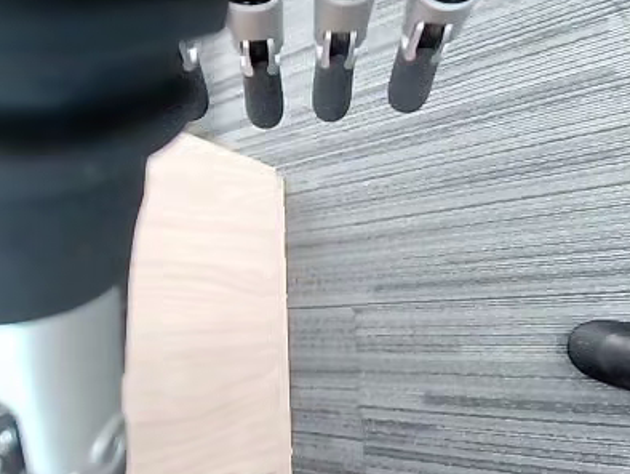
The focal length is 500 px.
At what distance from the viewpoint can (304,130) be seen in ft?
2.292

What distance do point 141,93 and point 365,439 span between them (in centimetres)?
59.9

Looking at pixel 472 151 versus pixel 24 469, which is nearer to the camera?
pixel 24 469

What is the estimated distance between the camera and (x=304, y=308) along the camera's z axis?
2.136 feet

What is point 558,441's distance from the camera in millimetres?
541

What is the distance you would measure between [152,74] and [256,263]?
0.546m

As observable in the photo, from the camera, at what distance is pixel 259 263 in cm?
61.2

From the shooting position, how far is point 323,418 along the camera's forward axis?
61.6 cm

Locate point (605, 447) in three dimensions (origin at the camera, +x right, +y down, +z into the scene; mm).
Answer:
(274, 202, 526)

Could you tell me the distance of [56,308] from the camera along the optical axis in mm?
70

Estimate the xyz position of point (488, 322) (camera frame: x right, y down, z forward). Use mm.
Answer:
(184, 93, 578)

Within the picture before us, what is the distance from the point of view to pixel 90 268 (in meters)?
0.070

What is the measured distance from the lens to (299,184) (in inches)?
26.99

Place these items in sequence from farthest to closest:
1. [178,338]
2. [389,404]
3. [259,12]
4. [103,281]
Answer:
1. [389,404]
2. [178,338]
3. [259,12]
4. [103,281]

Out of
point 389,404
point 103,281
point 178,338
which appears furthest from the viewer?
point 389,404

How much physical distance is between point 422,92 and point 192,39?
0.125m

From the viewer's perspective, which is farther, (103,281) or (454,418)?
(454,418)

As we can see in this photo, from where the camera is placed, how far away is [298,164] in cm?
69.2

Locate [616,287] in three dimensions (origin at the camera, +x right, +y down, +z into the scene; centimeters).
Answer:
(28.9, 5.0, 54.3)

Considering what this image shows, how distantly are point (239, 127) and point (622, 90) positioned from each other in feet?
1.484

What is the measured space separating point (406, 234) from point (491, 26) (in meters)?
0.254

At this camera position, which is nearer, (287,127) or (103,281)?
(103,281)

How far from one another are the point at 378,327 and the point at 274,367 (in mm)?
133
